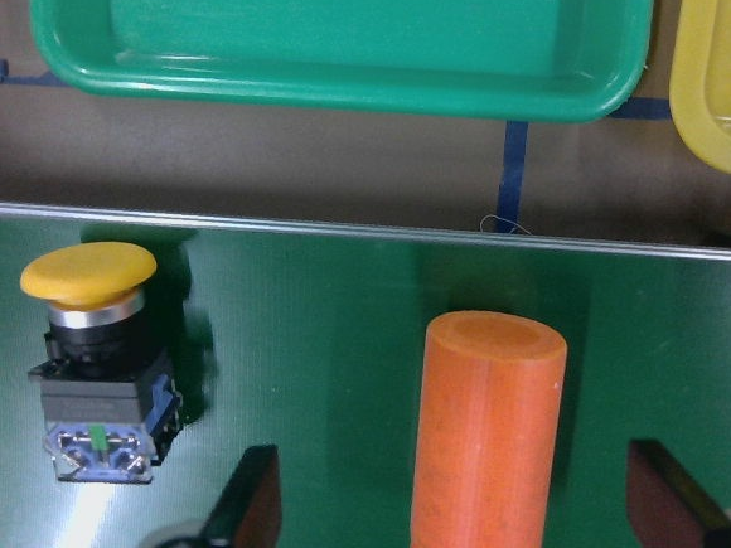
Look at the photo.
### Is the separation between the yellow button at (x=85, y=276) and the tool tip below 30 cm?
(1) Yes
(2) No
(1)

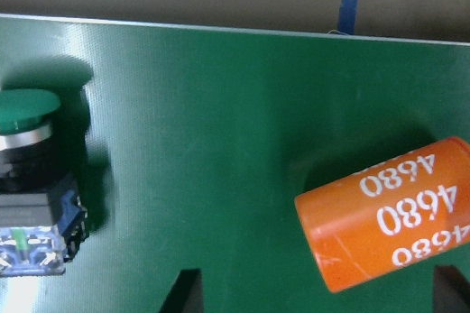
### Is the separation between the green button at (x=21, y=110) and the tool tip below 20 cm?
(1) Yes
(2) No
(1)

